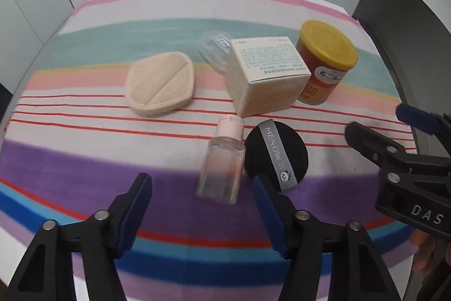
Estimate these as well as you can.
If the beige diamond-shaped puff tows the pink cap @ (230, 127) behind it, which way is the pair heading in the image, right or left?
left
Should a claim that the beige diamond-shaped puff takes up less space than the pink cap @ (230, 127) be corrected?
yes
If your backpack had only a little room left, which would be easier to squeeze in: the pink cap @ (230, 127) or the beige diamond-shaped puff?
the pink cap
